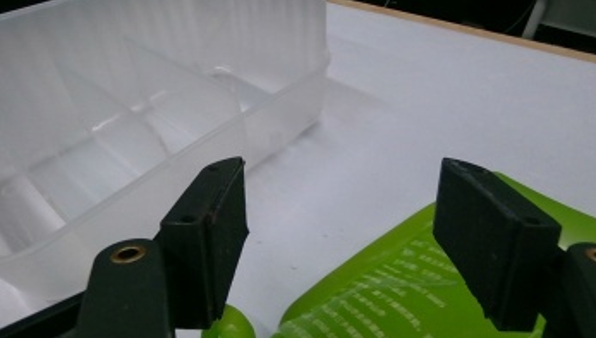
Depth estimate for the spot at [14, 259], please. Report lengths in millimeters.
=> 154 millimeters.
Report the depth value at the spot at [272, 174]. Report lengths in millimeters.
=> 247 millimeters.
Now find how far the spot at [14, 259] is from the spot at [38, 16]. Report lengths in millimeters.
=> 154 millimeters.
Depth check: which is nearer the camera, the spot at [184, 251] or the spot at [38, 16]?
=> The spot at [184, 251].
How far does the camera sit from the spot at [401, 33]? Report lengths in millimeters.
=> 396 millimeters.
